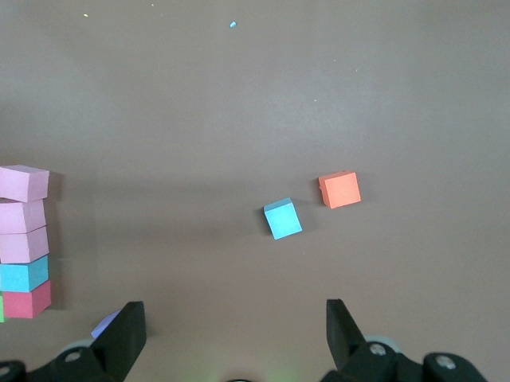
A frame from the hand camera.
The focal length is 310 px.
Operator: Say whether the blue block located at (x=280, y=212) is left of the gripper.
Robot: Nope.
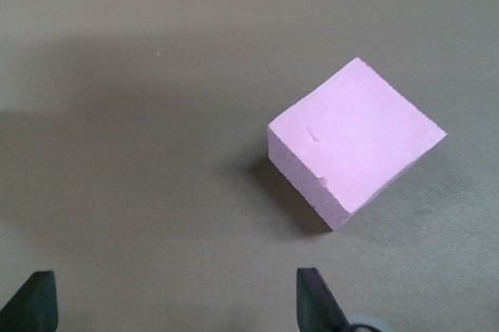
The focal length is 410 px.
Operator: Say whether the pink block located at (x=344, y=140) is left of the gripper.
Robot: Nope.
